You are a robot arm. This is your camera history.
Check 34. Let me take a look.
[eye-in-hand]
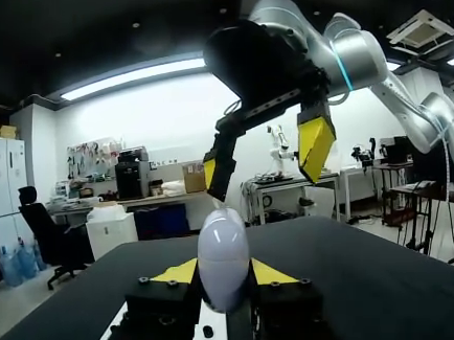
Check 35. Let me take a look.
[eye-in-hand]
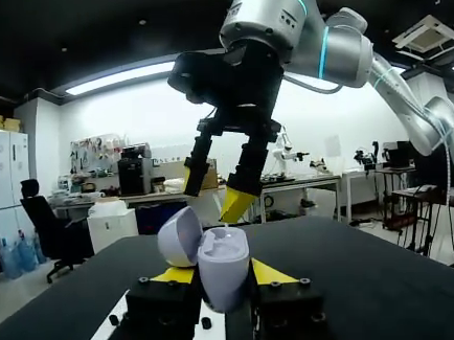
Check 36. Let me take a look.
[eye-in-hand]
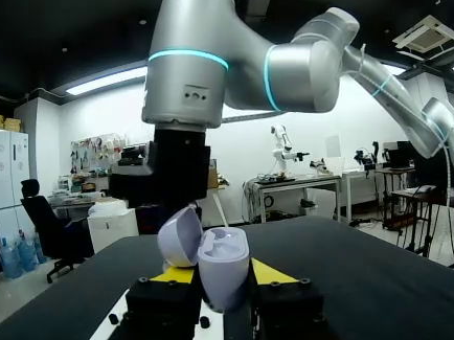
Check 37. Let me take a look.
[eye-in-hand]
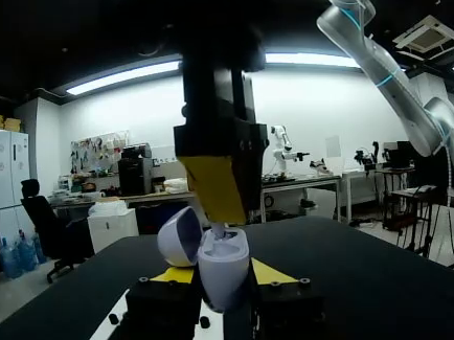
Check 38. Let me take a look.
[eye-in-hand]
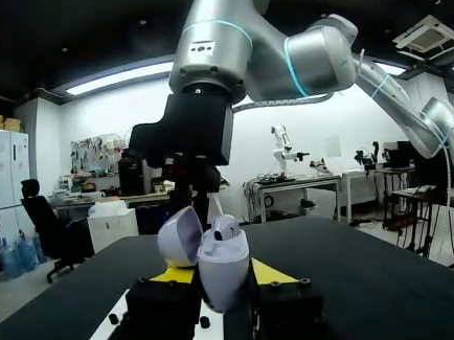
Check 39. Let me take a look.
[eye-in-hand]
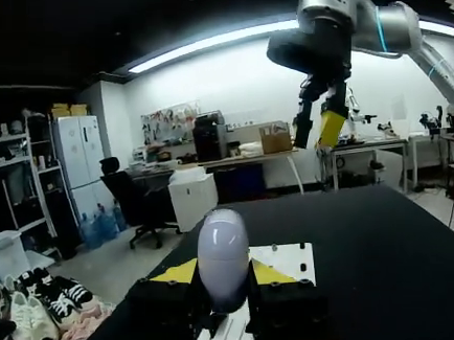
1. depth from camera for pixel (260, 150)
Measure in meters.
about 2.69 metres
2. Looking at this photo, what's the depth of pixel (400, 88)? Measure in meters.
about 2.32 metres
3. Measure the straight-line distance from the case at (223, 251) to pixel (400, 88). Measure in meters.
about 3.61 metres
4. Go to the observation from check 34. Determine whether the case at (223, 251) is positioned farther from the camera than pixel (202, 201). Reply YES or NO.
NO
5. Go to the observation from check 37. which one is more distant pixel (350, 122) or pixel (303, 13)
pixel (350, 122)
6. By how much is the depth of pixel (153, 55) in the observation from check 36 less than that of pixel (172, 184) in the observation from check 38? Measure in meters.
2.38 metres
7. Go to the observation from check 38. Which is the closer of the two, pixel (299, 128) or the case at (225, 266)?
the case at (225, 266)
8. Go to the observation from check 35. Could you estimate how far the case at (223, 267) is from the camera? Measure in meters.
about 0.09 metres
